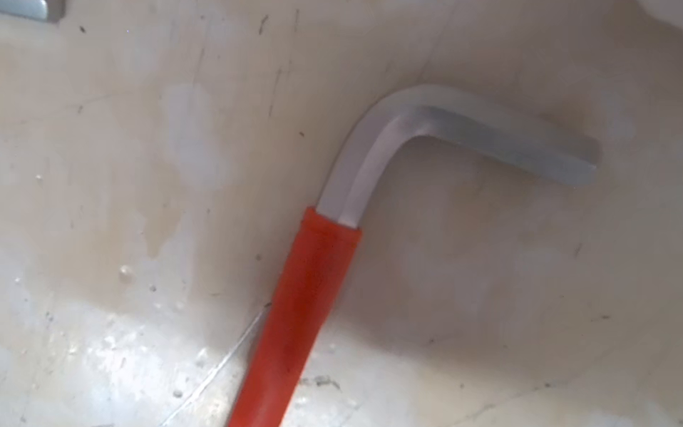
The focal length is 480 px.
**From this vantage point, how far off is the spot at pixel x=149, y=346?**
12.0 cm

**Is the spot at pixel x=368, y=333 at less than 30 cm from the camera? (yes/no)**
yes

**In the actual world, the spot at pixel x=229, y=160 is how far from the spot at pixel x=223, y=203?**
1.0 cm

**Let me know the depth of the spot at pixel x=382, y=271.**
12.2 cm

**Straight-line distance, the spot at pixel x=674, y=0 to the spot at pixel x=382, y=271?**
8.0 cm

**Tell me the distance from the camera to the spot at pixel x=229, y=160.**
11.5 cm

